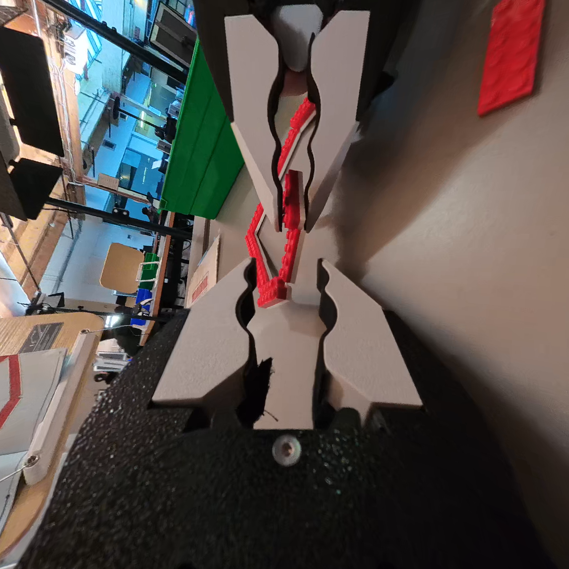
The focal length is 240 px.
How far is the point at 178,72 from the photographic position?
47.84 inches

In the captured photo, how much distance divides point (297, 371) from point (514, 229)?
0.14m

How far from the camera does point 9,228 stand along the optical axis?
4154 millimetres

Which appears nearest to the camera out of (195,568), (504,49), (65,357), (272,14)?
(195,568)

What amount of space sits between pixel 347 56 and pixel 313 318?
14.2 cm

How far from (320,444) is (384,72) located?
0.642 feet

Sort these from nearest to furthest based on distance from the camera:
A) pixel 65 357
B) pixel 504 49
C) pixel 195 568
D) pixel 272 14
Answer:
1. pixel 195 568
2. pixel 504 49
3. pixel 272 14
4. pixel 65 357

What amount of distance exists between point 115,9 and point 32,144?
6.68 m

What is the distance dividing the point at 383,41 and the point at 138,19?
741.5 centimetres

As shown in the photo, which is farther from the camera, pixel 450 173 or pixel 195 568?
pixel 450 173

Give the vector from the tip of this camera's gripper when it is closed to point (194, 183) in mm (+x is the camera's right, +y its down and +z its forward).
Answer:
(-153, -156, 251)

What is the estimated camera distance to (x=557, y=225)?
7.5cm

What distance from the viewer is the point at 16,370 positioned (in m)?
0.32

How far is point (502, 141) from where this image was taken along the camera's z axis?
92 millimetres

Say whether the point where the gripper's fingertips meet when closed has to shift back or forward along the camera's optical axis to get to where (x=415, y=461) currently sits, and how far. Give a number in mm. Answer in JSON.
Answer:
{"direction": "back", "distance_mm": 104}

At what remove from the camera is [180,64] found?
1.36m

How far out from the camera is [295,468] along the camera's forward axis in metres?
0.05

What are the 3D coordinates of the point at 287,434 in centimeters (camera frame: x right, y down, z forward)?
(0.1, 3.3, 5.2)

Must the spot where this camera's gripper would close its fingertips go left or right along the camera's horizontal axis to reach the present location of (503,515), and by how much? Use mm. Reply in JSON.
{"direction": "right", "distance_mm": 41}

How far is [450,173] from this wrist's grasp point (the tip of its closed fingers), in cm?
9.3

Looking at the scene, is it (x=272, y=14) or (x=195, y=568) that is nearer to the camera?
(x=195, y=568)

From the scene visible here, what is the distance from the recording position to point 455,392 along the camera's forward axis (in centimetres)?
6.5

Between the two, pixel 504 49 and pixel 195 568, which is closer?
pixel 195 568

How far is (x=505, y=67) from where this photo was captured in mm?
93

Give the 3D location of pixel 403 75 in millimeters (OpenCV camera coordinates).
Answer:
(70, -123, 140)

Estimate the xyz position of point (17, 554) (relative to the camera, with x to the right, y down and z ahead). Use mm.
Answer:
(-1552, 1569, 1385)

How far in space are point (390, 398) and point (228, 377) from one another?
45 mm
